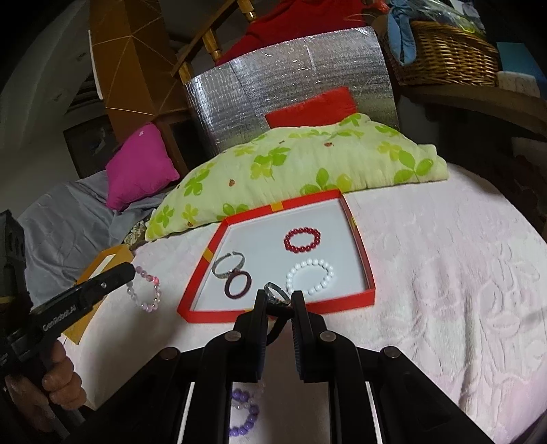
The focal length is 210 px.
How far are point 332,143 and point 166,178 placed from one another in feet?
2.268

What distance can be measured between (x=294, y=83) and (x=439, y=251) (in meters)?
0.917

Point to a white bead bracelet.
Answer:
(310, 277)

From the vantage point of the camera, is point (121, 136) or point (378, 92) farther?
point (121, 136)

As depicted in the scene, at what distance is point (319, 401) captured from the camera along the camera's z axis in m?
0.151

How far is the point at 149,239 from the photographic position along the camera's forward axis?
606 mm

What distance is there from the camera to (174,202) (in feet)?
1.953

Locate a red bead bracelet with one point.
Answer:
(302, 240)

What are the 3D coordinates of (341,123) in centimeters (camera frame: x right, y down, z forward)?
(22.6, -41.2, 62.9)

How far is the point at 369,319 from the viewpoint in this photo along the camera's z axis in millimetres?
204

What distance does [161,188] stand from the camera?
2.623 feet

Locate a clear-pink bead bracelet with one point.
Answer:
(146, 290)

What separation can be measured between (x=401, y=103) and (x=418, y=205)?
729 mm

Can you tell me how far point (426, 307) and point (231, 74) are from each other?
3.708 ft

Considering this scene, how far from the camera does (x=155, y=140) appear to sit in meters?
0.763

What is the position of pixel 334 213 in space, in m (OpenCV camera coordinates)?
(0.109, -0.053, 0.387)

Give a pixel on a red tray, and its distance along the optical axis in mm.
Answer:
(362, 253), 266 mm

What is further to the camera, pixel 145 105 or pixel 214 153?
pixel 214 153

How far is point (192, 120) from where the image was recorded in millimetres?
976

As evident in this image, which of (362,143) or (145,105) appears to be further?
(145,105)

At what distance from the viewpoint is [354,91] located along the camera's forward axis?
71.5 centimetres
